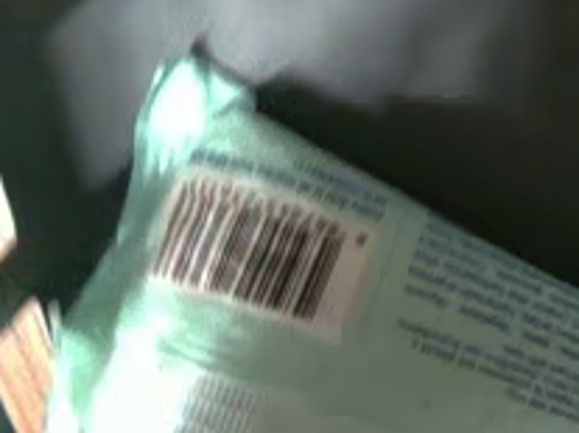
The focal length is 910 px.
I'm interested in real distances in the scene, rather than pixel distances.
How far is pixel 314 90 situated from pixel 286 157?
1.3cm

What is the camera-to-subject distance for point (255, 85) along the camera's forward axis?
13.6 centimetres

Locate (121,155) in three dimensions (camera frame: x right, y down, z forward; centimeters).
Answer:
(-2.3, -0.9, 14.4)

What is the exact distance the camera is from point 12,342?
0.14m

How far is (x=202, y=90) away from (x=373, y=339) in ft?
0.14

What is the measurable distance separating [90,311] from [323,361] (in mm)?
36

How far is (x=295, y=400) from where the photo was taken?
0.12 m

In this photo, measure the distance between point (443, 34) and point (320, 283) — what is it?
3.9 cm

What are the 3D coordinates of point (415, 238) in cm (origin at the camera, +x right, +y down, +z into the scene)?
(1.7, 0.3, 12.5)

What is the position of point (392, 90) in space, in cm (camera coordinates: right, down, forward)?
(1.5, -1.8, 13.3)

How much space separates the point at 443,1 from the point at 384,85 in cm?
1.5

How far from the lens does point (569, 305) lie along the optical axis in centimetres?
12.6

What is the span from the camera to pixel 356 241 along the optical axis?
123 millimetres

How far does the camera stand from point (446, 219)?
5.57 inches

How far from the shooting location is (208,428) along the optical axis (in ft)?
0.39

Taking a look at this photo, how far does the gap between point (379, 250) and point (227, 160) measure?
0.078ft

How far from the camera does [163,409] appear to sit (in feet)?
0.40

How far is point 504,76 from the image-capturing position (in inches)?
5.03

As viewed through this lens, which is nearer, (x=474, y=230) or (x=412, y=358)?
(x=412, y=358)
